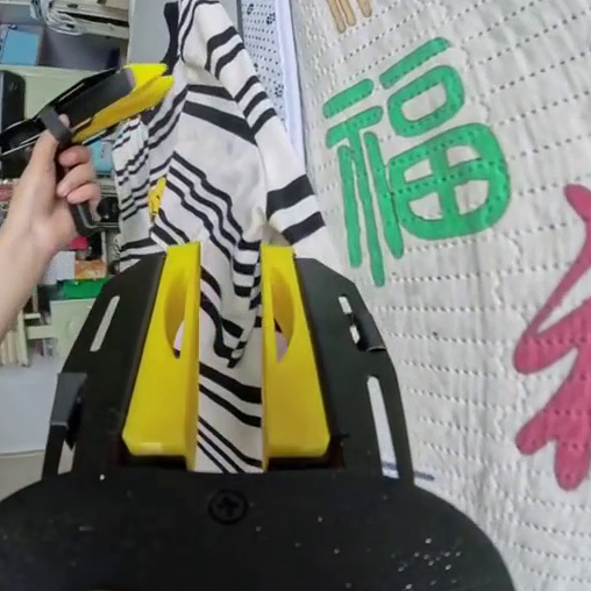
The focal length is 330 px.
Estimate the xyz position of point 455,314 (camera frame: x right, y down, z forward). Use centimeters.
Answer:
(7.3, 1.0, 14.3)

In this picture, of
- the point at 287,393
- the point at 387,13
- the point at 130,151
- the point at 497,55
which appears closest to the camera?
the point at 287,393

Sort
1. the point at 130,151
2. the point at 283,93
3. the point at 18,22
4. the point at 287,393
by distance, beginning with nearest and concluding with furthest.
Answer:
the point at 287,393 → the point at 283,93 → the point at 130,151 → the point at 18,22

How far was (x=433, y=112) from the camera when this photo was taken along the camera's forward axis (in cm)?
13.3

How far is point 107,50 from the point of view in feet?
6.350

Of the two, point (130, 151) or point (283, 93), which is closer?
point (283, 93)

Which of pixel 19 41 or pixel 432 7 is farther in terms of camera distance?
pixel 19 41

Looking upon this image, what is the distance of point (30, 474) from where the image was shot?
6.481ft

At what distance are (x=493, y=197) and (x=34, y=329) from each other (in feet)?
8.223

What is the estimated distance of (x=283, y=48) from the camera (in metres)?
0.195

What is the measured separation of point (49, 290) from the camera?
1974mm

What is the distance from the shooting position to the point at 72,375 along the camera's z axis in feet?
0.218

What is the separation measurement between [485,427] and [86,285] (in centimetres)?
257.1

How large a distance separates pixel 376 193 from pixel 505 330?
0.092 metres

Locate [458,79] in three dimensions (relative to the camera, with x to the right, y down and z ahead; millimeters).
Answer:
(77, -92, 119)

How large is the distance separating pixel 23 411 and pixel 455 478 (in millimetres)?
3270

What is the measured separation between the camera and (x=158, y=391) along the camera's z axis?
0.223 ft

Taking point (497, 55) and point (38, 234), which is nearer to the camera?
point (497, 55)

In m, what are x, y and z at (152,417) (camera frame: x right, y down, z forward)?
(-0.029, 0.027, 0.063)

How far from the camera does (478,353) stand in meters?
0.136

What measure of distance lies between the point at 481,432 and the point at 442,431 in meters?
0.021

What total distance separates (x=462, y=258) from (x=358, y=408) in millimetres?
97

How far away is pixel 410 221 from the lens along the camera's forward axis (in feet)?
0.507
